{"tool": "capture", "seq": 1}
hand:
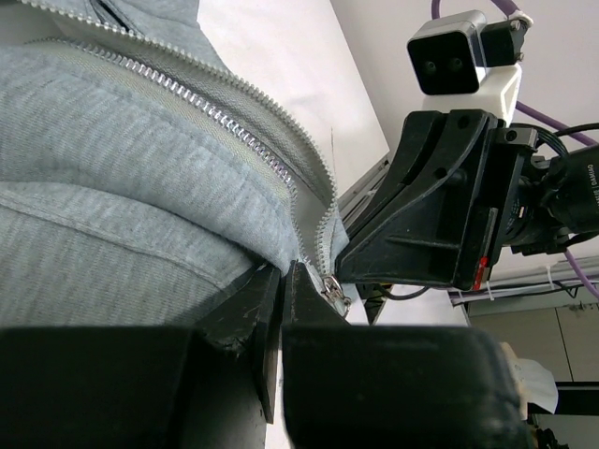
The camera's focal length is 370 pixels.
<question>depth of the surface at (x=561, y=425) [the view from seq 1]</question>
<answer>From where the picture was taken, the surface at (x=561, y=425) is about 288.3 centimetres away.</answer>
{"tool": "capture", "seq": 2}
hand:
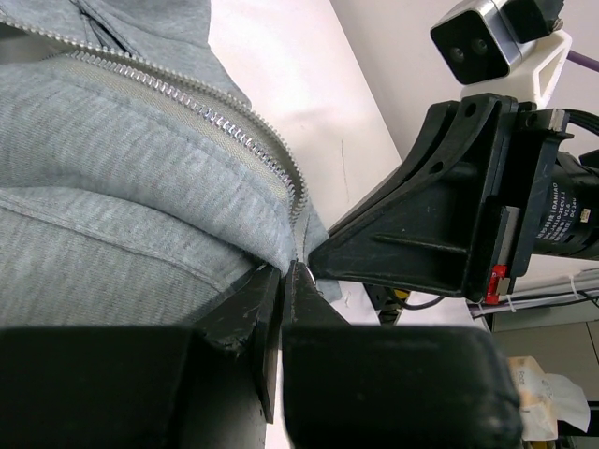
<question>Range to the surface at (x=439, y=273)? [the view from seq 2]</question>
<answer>The estimated depth of the surface at (x=439, y=273) from the camera is 19.1 centimetres.</answer>
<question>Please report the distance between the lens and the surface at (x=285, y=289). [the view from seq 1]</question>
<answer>Looking through the camera, the surface at (x=285, y=289) is about 11.1 centimetres away.</answer>
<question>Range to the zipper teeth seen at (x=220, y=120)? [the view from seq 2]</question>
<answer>The zipper teeth seen at (x=220, y=120) has a depth from the camera of 13.3 centimetres.</answer>
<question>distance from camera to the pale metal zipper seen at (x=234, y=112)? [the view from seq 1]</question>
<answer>Looking through the camera, the pale metal zipper seen at (x=234, y=112) is about 14.2 centimetres away.</answer>
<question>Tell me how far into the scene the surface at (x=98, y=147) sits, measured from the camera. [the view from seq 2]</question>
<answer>The camera depth at the surface at (x=98, y=147) is 11.5 centimetres.</answer>
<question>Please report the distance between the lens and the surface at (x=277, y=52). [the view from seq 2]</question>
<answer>The depth of the surface at (x=277, y=52) is 44.7 centimetres.</answer>
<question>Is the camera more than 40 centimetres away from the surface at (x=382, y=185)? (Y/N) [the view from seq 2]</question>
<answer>N</answer>
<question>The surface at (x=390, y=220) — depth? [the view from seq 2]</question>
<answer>The range from the camera to the surface at (x=390, y=220) is 18.3 centimetres.</answer>
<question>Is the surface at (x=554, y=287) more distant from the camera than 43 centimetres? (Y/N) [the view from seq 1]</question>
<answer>Y</answer>
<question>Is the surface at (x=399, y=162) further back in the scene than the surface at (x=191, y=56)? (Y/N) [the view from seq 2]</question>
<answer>Y</answer>
